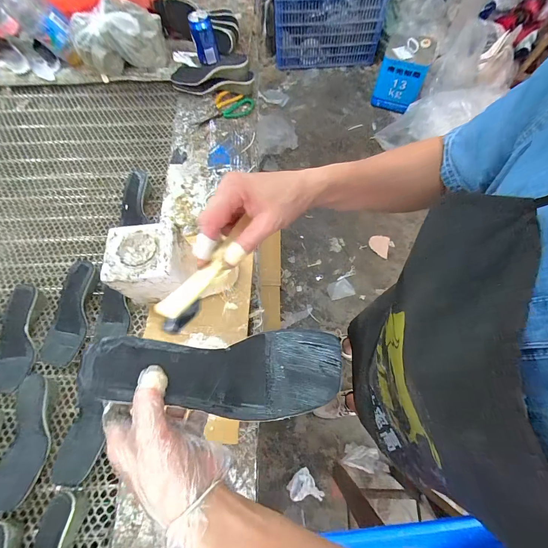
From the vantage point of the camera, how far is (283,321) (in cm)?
133.5

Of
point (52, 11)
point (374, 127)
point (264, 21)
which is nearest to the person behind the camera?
point (52, 11)

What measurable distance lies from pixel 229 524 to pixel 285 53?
2.290m

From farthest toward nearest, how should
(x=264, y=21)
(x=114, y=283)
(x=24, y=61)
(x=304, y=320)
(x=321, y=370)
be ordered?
(x=264, y=21)
(x=304, y=320)
(x=24, y=61)
(x=114, y=283)
(x=321, y=370)

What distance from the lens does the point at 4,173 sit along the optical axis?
0.799m

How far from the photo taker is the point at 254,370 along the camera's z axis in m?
0.262

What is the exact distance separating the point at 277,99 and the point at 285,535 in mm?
2197

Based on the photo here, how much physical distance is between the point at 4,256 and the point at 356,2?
6.813 feet

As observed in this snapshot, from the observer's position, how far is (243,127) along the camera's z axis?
807 millimetres

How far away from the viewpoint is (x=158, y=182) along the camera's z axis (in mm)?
775

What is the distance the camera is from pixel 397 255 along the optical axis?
143.2 cm

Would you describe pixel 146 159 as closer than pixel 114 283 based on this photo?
No

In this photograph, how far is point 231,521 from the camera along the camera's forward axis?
7.53 inches

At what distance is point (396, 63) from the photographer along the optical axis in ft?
4.951

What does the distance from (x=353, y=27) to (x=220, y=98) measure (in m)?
1.472

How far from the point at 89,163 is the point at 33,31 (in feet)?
1.301

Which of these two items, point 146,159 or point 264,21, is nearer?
point 146,159

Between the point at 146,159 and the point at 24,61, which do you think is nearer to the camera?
the point at 146,159

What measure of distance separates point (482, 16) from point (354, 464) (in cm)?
228.6

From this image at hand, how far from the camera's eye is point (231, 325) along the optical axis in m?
0.531

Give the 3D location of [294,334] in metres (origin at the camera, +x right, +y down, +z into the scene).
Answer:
(0.021, 0.061, 0.274)

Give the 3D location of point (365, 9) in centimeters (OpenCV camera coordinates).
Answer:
(53.6, -152.2, 162.5)

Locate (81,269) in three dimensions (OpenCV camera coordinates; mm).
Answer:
(-423, -9, 634)
